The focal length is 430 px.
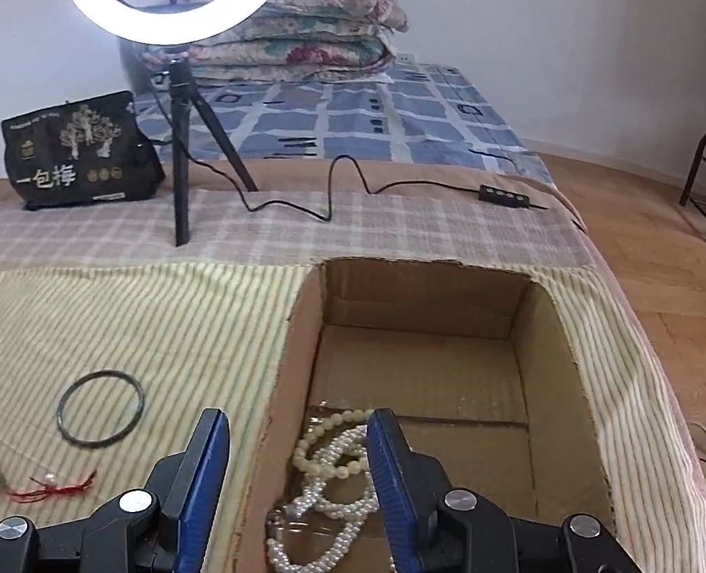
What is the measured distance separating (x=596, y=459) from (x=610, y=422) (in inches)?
4.12

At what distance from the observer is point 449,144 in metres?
0.71

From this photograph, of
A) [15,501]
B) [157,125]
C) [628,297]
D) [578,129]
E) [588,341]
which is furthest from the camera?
[578,129]

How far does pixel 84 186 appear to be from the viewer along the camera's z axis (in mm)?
476

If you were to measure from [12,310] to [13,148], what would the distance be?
28.7 cm

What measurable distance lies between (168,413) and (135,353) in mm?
72

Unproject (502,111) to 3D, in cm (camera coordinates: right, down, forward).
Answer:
(61.0, -69.6, 153.3)

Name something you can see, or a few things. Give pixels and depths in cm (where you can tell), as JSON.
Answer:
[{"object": "cardboard box", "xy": [548, 335], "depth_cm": 26.7}, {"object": "dark bangle", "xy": [101, 407]}, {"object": "tripod", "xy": [182, 154], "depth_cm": 41.4}, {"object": "black snack bag", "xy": [77, 150], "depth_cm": 45.7}]

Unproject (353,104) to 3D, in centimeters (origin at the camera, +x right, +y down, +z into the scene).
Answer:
(0.9, -40.2, 88.9)

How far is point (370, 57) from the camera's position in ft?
3.38

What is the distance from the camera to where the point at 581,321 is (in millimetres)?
347

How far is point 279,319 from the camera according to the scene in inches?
13.40

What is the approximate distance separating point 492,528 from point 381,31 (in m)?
1.15

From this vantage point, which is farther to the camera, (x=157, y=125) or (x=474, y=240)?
(x=157, y=125)

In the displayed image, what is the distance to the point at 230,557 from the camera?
0.19 metres

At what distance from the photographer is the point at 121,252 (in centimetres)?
40.9

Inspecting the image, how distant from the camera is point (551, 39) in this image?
1.31m
